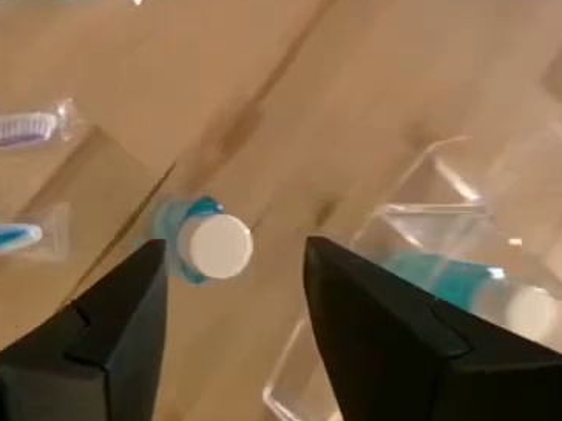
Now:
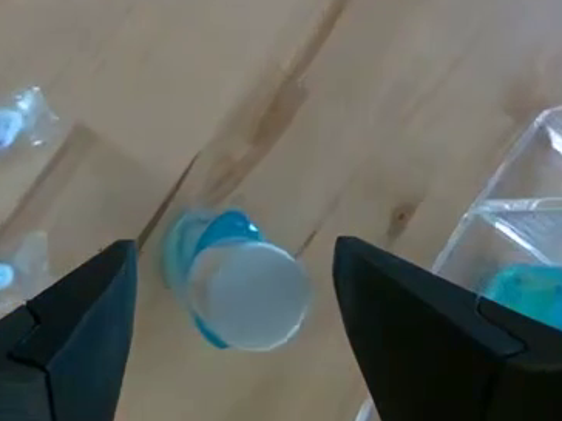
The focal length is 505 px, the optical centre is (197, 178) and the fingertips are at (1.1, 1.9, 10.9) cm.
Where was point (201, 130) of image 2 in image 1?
[184, 137]
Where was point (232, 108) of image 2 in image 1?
[208, 124]
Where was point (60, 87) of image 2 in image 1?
[85, 98]
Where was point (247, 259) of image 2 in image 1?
[220, 225]
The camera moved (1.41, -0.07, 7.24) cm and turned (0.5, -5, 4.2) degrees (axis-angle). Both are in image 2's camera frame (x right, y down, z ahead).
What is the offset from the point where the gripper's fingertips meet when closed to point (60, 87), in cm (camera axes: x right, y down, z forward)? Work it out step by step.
Same point in image 1: (85, 98)
Lens distortion: small
Without the rotation = (85, 98) rotated by (-0.5, 5, -4.2) degrees = (125, 110)
Parallax in x = 125 − 60 = 65 px
Pixels from centre = 125 − 197 = -72 px
Depth = (focal length × move right − pixels from centre × move ahead) / parallax = (505 × 1.41 − (-72) × 7.24) / 65 = (712.05 − (-521.28)) / 65 = 1233.33 / 65 = 19.0 cm
Right of the camera = (x − centre x) × depth / focal length = (60 − 197) × 19.0 / 505 = -5.2 cm
Down from the camera = (y − centre y) × depth / focal length = (87 − 178) × 19.0 / 505 = -3.4 cm
From the fingertips = (right, down, depth) − fingertips = (-5.2, -3.4, 19.0) − (1.1, 1.9, 10.9) = (-6.3, -5.3, 8.1) cm
Between the fingers? no
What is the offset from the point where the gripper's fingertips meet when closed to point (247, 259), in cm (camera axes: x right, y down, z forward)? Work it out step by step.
Same point in image 1: (220, 225)
Lens distortion: small
Without the rotation = (220, 225) rotated by (-0.5, 5, -4.2) degrees = (268, 226)
Parallax in y = 226 − 259 = -33 px
Pixels from centre = 226 − 178 = 48 px
Depth = (focal length × move down − pixels from centre × move ahead) / parallax = (505 × (-0.07) − 48 × 7.24) / (-33) = (-35.35 − 347.52) / (-33) = -382.87 / (-33) = 11.6 cm
Right of the camera = (x − centre x) × depth / focal length = (247 − 197) × 11.6 / 505 = 1.1 cm
Down from the camera = (y − centre y) × depth / focal length = (259 − 178) × 11.6 / 505 = 1.9 cm
From the fingertips = (right, down, depth) − fingertips = (1.1, 1.9, 11.6) − (1.1, 1.9, 10.9) = (0.0, 0.0, 0.7) cm
Between the fingers? maybe
